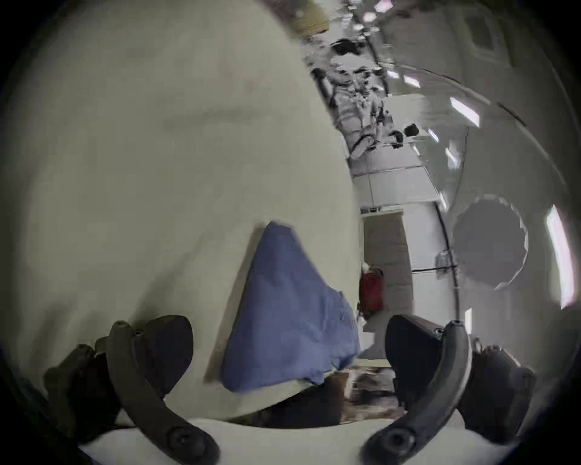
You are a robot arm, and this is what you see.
Camera distance of the spot at pixel column 391, row 221?
~1.27 m
How far away from the viewer does the spot at pixel column 377, row 178 sit?
~3.08 m
Where along the depth axis is the spot at pixel column 330, row 154, counting from the camera?
~0.61 m
nearer the camera? the spot at pixel column 256, row 95 or the spot at pixel column 410, row 154
The spot at pixel column 256, row 95
Which has more distance from the camera: the spot at pixel column 419, row 189 or the spot at pixel column 402, row 285?
The spot at pixel column 419, row 189
Estimate the distance that separates the spot at pixel column 377, row 178 and the spot at pixel column 402, row 285.
~2.77 m
